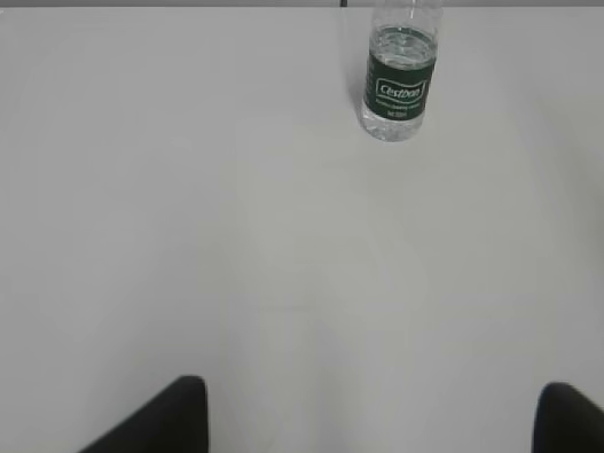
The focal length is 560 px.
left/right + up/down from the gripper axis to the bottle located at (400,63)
2.2 cm to the right and 5.4 cm up

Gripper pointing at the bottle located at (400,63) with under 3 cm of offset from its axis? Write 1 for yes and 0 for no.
0

